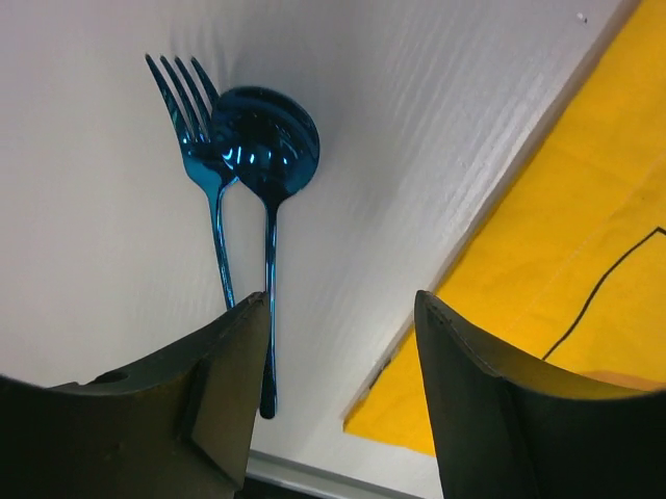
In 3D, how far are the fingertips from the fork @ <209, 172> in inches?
3.0 in
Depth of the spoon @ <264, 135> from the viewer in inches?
5.7 in
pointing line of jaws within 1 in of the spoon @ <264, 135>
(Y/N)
N
